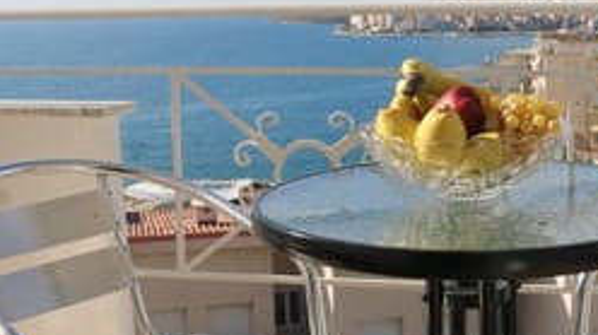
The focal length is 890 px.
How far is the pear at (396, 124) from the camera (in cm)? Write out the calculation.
Opposite edges: (374, 122), (418, 122)
Real size ≈ 6.8 cm
Apparent size = 418 - 374 = 44 px
Depth = focal length * real size / apparent size = 890 * 6.8 / 44 = 137.5 cm
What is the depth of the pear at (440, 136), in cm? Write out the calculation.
Opposite edges: (441, 103), (441, 170)
Real size ≈ 9.6 cm
Apparent size = 170 - 103 = 67 px
Depth = focal length * real size / apparent size = 890 * 9.6 / 67 = 127.5 cm
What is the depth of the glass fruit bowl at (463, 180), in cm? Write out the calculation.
Opposite edges: (360, 138), (561, 145)
Real size ≈ 29.8 cm
Apparent size = sqrt((561 - 360)^2 + (145 - 138)^2) = 201 px
Depth = focal length * real size / apparent size = 890 * 29.8 / 201 = 132.0 cm
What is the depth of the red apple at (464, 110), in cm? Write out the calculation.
Opposite edges: (445, 91), (483, 132)
Real size ≈ 8.2 cm
Apparent size = sqrt((483 - 445)^2 + (132 - 91)^2) = 56 px
Depth = focal length * real size / apparent size = 890 * 8.2 / 56 = 130.3 cm
